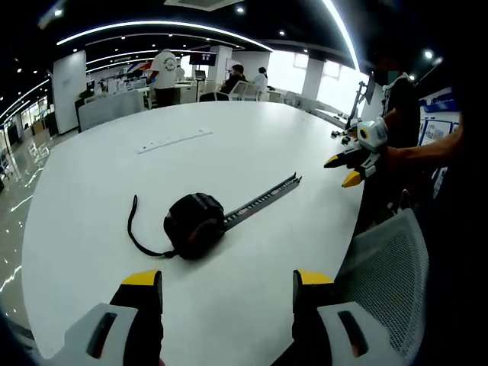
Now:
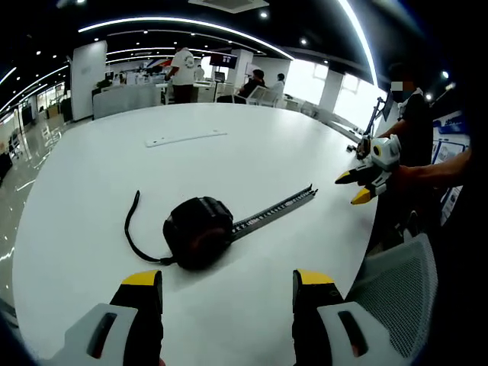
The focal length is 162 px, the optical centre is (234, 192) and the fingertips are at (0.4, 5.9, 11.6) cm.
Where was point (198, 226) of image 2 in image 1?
[193, 220]
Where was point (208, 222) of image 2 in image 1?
[202, 215]
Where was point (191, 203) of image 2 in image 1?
[185, 200]
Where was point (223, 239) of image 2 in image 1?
[217, 229]
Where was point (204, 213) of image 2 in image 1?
[198, 207]
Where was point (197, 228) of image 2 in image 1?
[192, 222]
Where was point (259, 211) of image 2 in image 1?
[248, 202]
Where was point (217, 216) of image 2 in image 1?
[209, 208]
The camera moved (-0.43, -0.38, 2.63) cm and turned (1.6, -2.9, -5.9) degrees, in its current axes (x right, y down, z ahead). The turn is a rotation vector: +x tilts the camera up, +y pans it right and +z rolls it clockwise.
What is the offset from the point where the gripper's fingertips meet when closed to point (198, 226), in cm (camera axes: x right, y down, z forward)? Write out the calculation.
Same point in image 1: (193, 220)
Lens distortion: small
Without the rotation = (193, 220) rotated by (-1.6, 2.9, 5.9) degrees = (199, 220)
Shift in y = 220 - 226 = -6 px, too small to triangulate
Estimated depth ~ 16.1 cm
Right of the camera = (x - centre x) * depth / focal length = (198 - 234) * 16.1 / 162 = -3.6 cm
Down from the camera = (y - centre y) * depth / focal length = (226 - 192) * 16.1 / 162 = 3.4 cm
From the fingertips = (right, down, depth) - fingertips = (-3.6, 3.4, 16.1) - (0.4, 5.9, 11.6) = (-4.0, -2.5, 4.5) cm
Would the fingertips close on that exact spot? no
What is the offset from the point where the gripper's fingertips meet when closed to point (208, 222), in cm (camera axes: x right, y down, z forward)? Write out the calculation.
Same point in image 1: (202, 215)
Lens distortion: small
Without the rotation = (202, 215) rotated by (-1.6, 2.9, 5.9) degrees = (208, 216)
Shift in y = 216 - 222 = -6 px, too small to triangulate
Estimated depth ~ 16.6 cm
Right of the camera = (x - centre x) * depth / focal length = (208 - 234) * 16.6 / 162 = -2.7 cm
Down from the camera = (y - centre y) * depth / focal length = (222 - 192) * 16.6 / 162 = 3.1 cm
From the fingertips = (right, down, depth) - fingertips = (-2.7, 3.1, 16.6) - (0.4, 5.9, 11.6) = (-3.1, -2.8, 5.0) cm
Would the fingertips close on that exact spot? no
